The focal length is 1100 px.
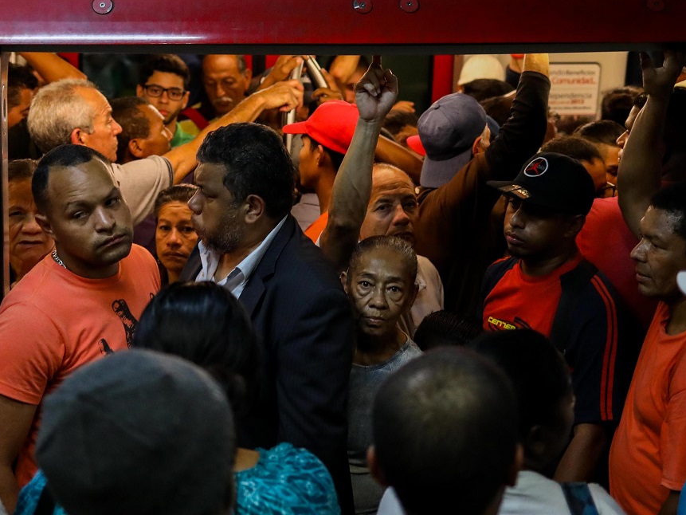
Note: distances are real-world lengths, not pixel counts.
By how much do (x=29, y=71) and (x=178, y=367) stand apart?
160 inches

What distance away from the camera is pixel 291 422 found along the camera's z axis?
2.72 meters

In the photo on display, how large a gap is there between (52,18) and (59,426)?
1.86 meters

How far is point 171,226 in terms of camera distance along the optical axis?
14.4ft

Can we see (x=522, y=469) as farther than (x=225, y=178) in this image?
No

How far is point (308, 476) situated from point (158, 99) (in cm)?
414

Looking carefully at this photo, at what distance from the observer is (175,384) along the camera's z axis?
1496 mm

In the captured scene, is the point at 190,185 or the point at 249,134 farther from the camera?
the point at 190,185

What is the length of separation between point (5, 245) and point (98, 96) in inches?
51.1

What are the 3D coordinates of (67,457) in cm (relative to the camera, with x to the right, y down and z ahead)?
(-36, 26, 147)

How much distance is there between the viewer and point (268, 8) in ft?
10.1

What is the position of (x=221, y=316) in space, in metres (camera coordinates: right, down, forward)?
(-0.22, 0.11, 2.03)

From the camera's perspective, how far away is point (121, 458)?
1.45m

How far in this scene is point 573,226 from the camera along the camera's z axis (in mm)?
3429

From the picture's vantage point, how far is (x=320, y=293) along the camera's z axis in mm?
2791

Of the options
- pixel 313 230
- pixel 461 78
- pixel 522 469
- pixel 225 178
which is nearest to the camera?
pixel 522 469

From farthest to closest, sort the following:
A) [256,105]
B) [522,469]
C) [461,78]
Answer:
[461,78] > [256,105] > [522,469]

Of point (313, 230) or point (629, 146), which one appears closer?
point (629, 146)

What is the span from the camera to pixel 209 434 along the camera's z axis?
1505 millimetres

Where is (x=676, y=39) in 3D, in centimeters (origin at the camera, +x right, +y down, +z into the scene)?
(96, -63, 312)

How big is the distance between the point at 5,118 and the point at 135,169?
3.90ft

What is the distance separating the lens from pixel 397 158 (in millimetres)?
5351

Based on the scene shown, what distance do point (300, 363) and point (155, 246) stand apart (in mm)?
1948
